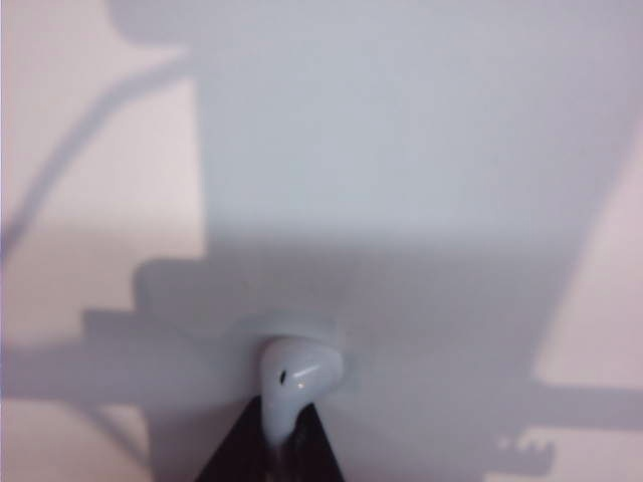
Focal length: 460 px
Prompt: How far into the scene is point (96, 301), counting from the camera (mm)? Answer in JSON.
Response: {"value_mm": 102}

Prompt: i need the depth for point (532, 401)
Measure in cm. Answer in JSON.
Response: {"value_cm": 10.4}

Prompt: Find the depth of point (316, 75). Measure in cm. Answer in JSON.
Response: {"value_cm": 8.6}

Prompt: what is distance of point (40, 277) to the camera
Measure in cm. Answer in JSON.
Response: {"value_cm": 10.1}

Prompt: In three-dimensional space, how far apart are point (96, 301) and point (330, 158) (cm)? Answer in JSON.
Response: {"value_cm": 6.1}

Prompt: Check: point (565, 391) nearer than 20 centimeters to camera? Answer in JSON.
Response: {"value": true}

